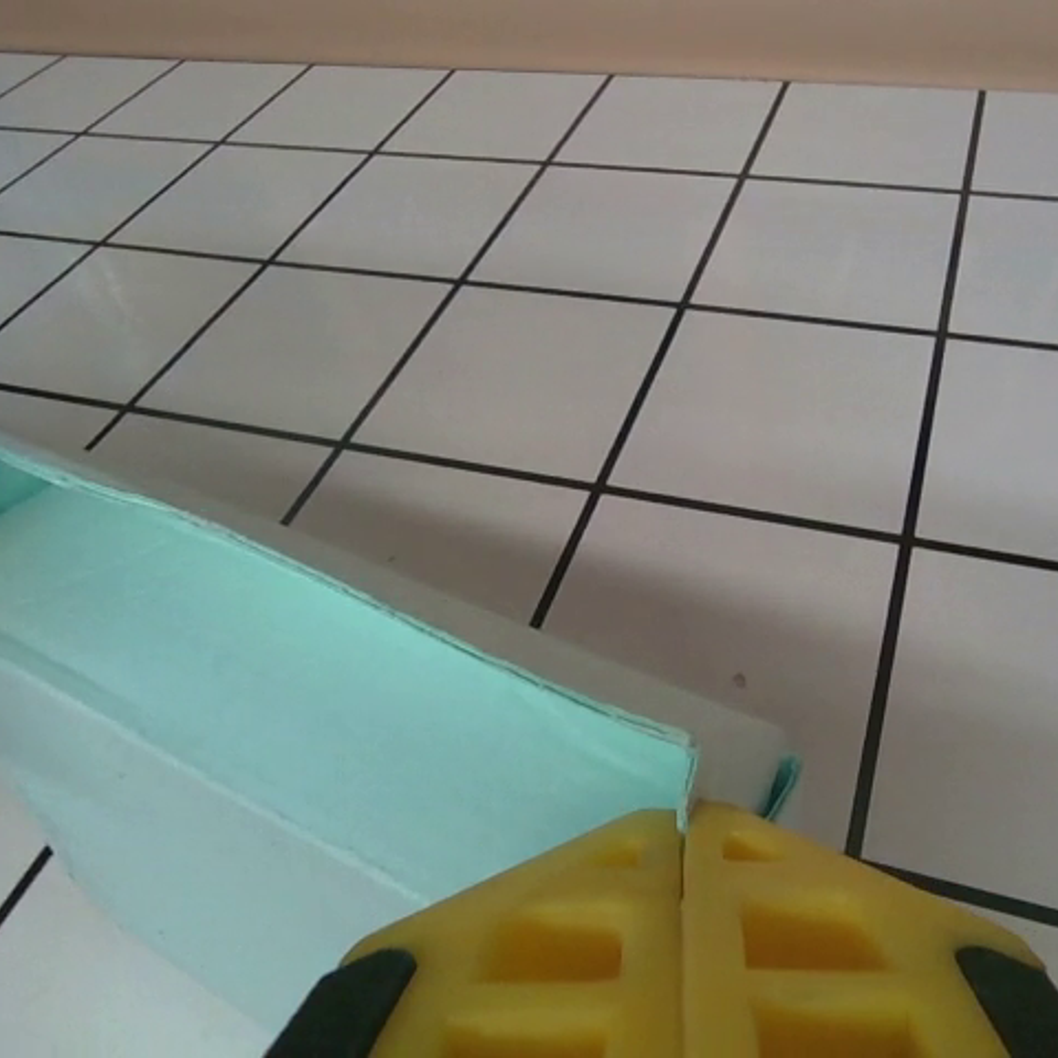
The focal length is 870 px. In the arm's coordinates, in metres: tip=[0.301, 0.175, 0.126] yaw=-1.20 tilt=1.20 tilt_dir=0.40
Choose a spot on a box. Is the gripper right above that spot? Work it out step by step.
Box: pixel (327, 660)
Spot straight below the gripper: below the picture
Offset right in the picture ≈ -0.048 m
Offset up in the picture ≈ 0.033 m
Picture right, in the arm's axes = (cos(yaw), sin(yaw)) = (cos(-1.20), sin(-1.20)) = (0.362, -0.932)
Picture up, in the arm's axes = (-sin(yaw), cos(yaw)) = (0.932, 0.362)
Move = offset right * picture right + offset up * picture up = -0.048 * (0.362, -0.932) + 0.033 * (0.932, 0.362) = (0.013, 0.057) m
New position = tip + move = (0.301, 0.175) + (0.013, 0.057) = (0.314, 0.232) m
Length of the move = sqrt(0.013^2 + 0.057^2) = 0.058 m
Lined up (within 0.02 m)? 0.058 >= 0.02, so no
